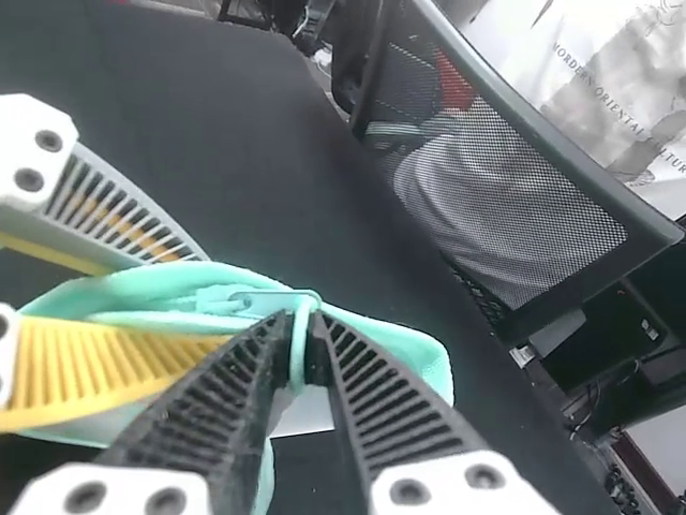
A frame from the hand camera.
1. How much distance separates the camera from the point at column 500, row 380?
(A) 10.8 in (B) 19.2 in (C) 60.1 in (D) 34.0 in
(B) 19.2 in
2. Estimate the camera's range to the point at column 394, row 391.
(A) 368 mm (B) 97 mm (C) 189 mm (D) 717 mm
(B) 97 mm
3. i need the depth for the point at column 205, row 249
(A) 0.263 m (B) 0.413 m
(B) 0.413 m
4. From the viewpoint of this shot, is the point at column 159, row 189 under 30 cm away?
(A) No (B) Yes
(A) No
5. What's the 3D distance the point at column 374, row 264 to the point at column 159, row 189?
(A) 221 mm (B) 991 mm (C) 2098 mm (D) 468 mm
(A) 221 mm
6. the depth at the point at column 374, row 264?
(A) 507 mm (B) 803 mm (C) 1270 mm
(A) 507 mm
